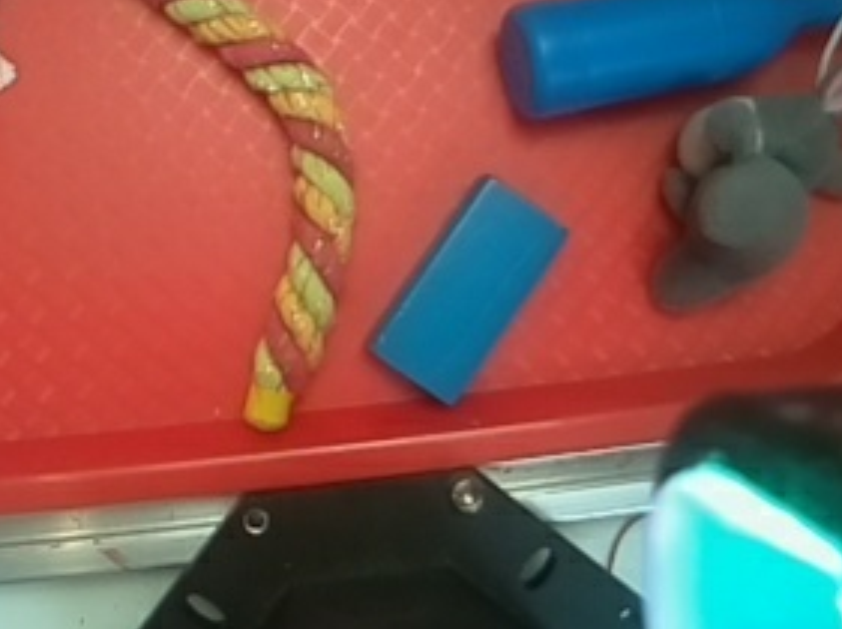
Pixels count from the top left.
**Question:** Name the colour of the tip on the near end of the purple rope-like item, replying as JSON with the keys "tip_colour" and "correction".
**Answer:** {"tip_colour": "yellow", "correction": "The rope-like item is not purple; it is red, green and yellow-orange."}

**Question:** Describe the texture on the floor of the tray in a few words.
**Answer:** A fine crisscross, woven-like texture

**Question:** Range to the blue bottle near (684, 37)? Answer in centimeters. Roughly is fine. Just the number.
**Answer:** 28

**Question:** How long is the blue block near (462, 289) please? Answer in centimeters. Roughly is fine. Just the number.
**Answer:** 6

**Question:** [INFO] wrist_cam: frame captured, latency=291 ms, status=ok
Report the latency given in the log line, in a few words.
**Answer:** 291 ms

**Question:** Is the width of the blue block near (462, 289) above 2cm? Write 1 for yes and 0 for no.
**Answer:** 1

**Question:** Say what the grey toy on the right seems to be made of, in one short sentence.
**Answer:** It seems to be made of soft plush fabric.

